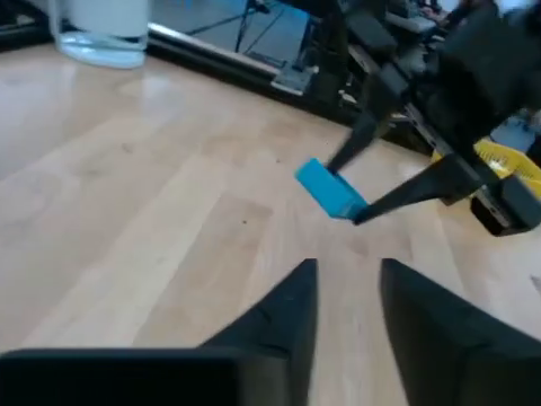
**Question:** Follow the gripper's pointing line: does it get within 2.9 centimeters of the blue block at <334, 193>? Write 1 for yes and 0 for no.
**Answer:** 1

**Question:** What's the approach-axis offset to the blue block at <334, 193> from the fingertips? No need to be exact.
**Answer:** 13 centimeters

